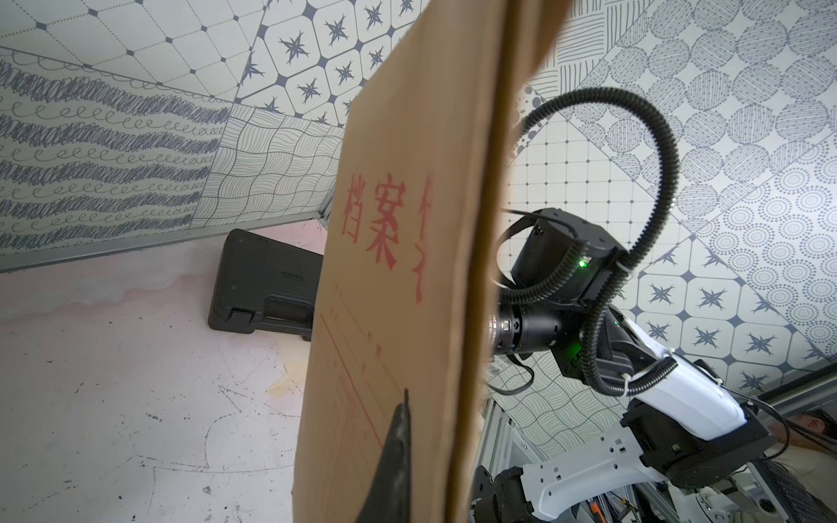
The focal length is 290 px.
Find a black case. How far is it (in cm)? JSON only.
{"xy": [268, 273], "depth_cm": 55.0}
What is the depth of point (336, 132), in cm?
72.7
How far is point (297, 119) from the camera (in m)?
0.61
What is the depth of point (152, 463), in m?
0.35
